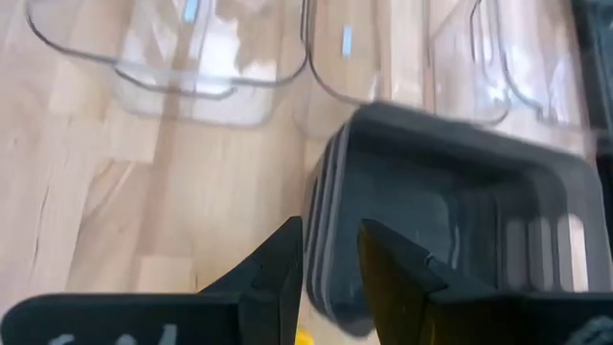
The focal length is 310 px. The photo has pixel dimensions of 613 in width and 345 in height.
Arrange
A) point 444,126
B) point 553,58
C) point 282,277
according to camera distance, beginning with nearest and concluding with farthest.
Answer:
point 282,277, point 444,126, point 553,58

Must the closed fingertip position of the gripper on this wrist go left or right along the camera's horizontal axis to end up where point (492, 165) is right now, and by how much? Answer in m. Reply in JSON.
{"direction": "right", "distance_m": 0.144}

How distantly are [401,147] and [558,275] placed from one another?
154 mm

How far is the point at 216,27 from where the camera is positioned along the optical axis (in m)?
0.32

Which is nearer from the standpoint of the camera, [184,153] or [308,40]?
[184,153]

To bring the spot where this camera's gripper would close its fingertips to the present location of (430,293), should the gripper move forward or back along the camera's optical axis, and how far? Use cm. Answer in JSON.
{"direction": "back", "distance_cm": 5.0}

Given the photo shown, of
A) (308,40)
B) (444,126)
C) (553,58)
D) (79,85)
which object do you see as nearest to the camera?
(444,126)

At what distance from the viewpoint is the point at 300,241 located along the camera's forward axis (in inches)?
3.35

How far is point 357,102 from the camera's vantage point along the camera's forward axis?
0.33 meters

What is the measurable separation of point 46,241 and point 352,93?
0.30m

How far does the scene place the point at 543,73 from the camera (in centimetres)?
41.3

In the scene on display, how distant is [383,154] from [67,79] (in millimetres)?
291

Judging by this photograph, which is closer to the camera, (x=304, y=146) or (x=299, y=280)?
(x=299, y=280)

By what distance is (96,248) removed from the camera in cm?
24.7

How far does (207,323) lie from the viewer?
35 millimetres

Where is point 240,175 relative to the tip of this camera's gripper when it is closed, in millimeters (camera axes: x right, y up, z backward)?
(-70, 18, -177)

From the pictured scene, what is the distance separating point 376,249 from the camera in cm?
8.5

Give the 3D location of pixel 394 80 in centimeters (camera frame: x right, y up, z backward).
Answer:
(10.0, 10.7, -35.0)

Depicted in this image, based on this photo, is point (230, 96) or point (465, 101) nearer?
point (230, 96)

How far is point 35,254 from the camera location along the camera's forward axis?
23.7 cm

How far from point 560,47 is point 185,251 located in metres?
0.55

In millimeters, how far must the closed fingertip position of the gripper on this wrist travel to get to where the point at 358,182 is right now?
200

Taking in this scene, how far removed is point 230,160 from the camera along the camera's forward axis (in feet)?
0.94

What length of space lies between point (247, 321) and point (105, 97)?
0.31 m

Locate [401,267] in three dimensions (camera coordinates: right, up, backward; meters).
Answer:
(0.022, -0.021, -0.070)

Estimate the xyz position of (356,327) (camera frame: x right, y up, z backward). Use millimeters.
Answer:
(26, -78, -159)
